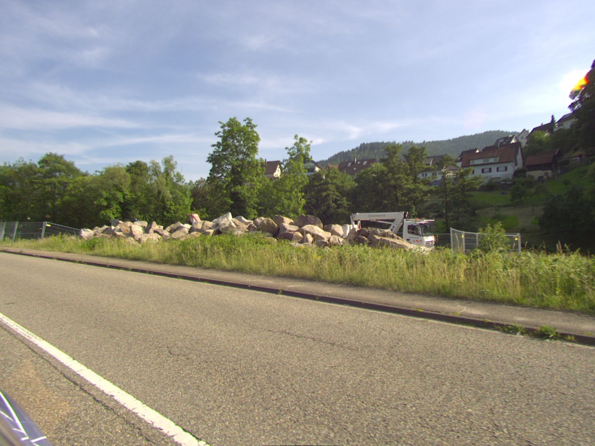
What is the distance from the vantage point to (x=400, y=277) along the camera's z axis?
26.9ft

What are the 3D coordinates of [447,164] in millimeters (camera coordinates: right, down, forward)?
(30523, -11701, 75083)

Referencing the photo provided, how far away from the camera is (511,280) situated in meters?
6.82

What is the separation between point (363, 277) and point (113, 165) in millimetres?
47176

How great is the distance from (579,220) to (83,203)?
7826 cm

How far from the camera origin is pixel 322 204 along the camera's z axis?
3105 inches

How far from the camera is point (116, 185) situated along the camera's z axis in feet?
157

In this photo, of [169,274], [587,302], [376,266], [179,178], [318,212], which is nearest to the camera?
[587,302]

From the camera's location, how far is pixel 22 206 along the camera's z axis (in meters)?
62.3

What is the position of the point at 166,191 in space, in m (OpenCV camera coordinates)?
(-17.54, -4.03, 50.04)

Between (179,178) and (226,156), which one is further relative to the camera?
(179,178)

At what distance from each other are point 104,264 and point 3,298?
6.61m

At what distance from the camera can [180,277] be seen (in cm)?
1056

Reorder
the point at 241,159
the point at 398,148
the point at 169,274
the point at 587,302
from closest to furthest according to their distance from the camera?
1. the point at 587,302
2. the point at 169,274
3. the point at 241,159
4. the point at 398,148

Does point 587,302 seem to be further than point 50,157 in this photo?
No

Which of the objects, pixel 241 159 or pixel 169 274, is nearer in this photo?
pixel 169 274

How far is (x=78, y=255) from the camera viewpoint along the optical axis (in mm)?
19516

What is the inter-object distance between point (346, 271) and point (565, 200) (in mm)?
73670

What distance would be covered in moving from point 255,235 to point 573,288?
474 inches

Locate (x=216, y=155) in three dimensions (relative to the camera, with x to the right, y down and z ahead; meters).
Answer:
(-9.16, -7.48, 42.12)

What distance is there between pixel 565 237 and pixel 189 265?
70.7 m

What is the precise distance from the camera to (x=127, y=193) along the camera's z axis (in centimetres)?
4971

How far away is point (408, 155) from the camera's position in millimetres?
77017
